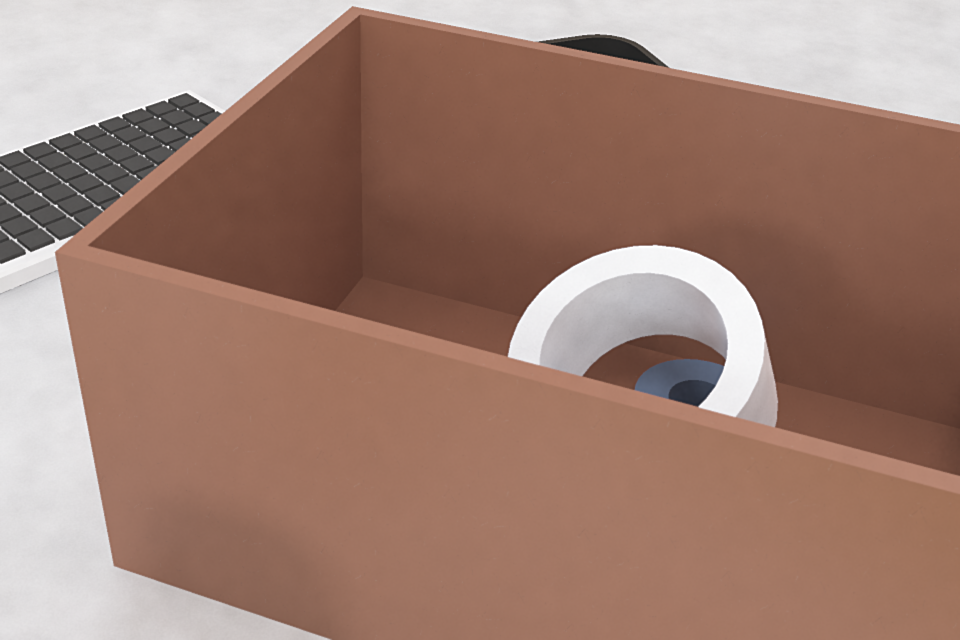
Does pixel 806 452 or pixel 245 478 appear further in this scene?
pixel 245 478

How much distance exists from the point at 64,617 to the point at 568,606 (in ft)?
0.736

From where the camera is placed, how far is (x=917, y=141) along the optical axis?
0.578 meters

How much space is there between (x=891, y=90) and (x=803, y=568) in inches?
26.93

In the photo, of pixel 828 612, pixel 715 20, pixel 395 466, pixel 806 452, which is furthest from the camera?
pixel 715 20

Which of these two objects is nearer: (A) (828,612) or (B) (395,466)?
(A) (828,612)

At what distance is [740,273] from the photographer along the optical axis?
2.135 ft

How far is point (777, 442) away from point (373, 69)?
356 mm

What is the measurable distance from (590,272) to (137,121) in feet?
1.515

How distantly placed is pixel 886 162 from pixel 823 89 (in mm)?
428

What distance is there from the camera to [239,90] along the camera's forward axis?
3.089ft

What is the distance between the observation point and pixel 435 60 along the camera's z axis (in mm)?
644

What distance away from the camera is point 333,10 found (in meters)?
1.074

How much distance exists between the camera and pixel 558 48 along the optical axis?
62.2cm

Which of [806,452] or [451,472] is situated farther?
[451,472]

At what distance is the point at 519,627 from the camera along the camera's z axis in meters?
0.480

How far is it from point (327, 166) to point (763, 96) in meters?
0.227

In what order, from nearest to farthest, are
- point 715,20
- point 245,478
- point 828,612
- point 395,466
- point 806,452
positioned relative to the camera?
point 806,452, point 828,612, point 395,466, point 245,478, point 715,20

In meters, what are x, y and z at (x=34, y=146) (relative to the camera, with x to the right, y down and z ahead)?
(-0.299, -0.116, 0.823)

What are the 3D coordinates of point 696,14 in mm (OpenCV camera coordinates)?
(195, -275, 1107)

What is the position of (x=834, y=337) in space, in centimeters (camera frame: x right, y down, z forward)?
(18.8, 0.9, 65.2)

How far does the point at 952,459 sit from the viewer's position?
636 millimetres

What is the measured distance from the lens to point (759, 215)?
62.8 cm
